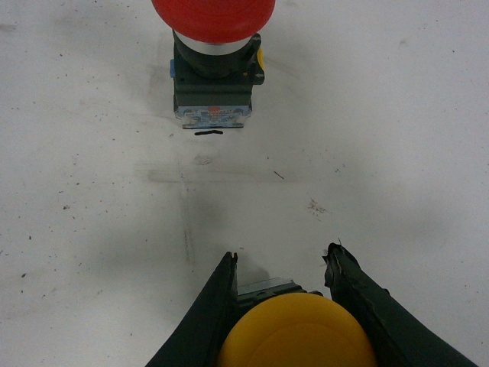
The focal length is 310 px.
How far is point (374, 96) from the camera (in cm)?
17.5
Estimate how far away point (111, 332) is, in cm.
13.2
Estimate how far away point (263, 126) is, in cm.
16.3
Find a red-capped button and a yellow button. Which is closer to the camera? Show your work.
Red-capped button: at (212, 46), depth ≈ 9.7 cm
Yellow button: at (298, 332), depth ≈ 6.8 cm
Compare the depths: 6.8 < 9.7
Closer: yellow button
